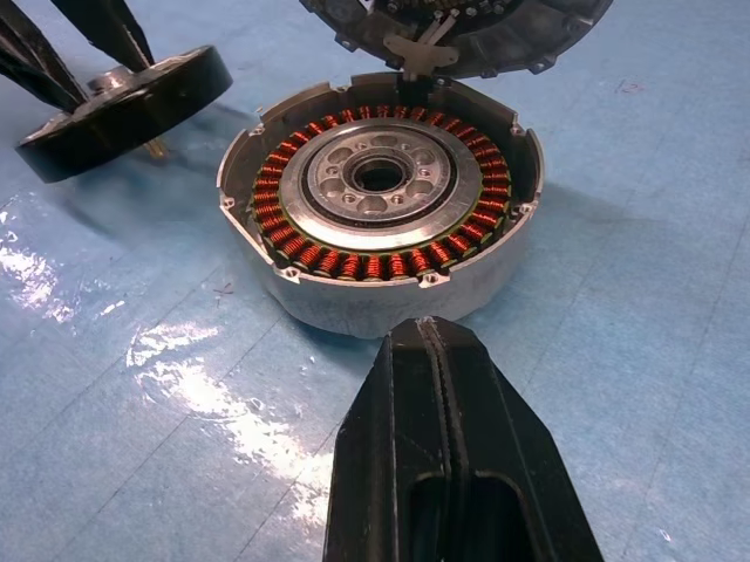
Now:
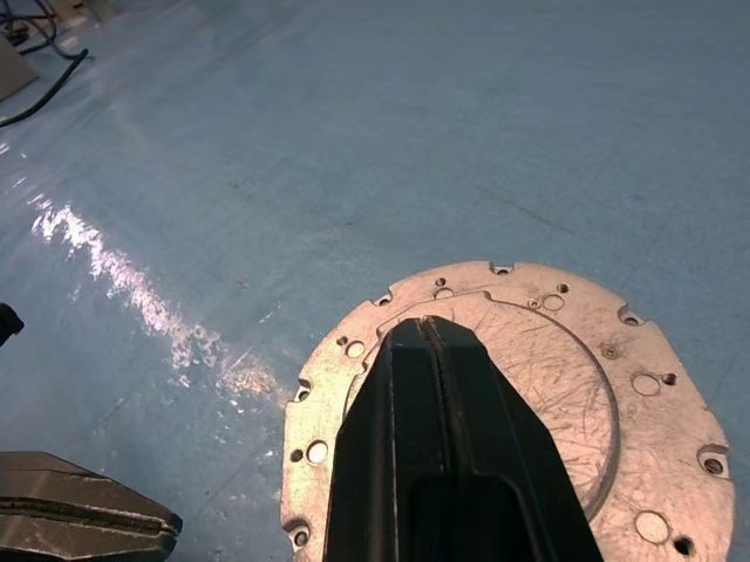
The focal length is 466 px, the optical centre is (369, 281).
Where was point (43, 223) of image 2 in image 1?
out of view
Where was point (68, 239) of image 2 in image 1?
out of view
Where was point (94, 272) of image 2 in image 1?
out of view
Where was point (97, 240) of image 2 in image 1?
out of view
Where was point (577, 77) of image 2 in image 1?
out of view
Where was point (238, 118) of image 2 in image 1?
out of view
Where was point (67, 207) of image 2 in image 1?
out of view
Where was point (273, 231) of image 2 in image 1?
hidden
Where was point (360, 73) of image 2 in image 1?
out of view
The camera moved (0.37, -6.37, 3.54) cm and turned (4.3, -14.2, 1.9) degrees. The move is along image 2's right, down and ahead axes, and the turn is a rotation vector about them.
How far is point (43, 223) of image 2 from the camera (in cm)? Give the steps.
In image 1: out of view, so can't triangulate
Estimated depth ≈ 32.8 cm
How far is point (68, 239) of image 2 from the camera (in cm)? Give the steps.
In image 1: out of view, so can't triangulate
Estimated depth ≈ 30.1 cm
